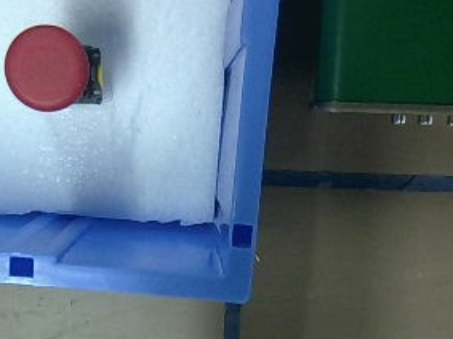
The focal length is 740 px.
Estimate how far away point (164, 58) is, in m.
0.407
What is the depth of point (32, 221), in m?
0.408
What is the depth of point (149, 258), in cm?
35.3
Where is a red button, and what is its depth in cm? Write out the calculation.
Pixel: (45, 66)
Opposite edges: (55, 26), (55, 111)
Size in the image = 111 - 26 = 85 px
Actual size: about 3.7 cm
Distance = focal length * actual size / size in the image = 740 * 3.7 / 85 = 32.2 cm
